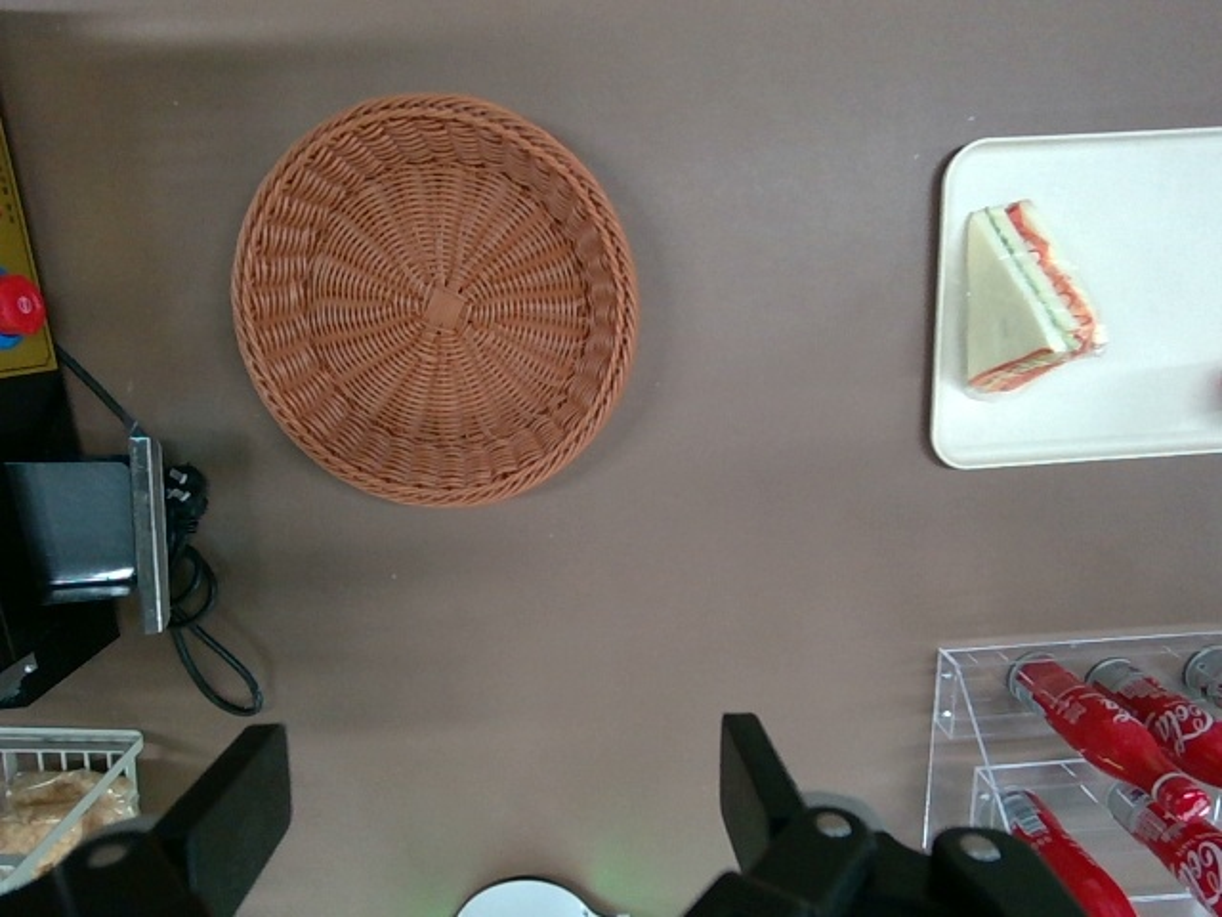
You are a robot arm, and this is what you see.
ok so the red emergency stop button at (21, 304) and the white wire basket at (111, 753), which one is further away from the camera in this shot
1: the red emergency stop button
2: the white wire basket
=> 2
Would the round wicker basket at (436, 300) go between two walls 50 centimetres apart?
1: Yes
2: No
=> 1
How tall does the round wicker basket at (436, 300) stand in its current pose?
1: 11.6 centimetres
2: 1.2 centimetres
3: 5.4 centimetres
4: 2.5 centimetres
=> 3
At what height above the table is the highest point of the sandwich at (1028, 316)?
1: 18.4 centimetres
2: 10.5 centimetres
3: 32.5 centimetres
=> 2
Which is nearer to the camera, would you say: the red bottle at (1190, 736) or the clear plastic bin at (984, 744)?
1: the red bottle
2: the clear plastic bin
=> 1
